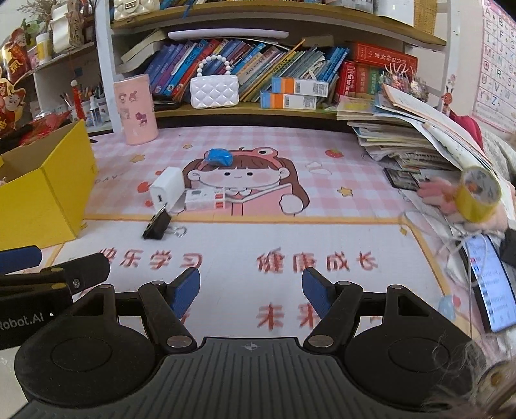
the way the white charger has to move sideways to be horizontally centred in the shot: right.
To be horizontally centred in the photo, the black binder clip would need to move right.
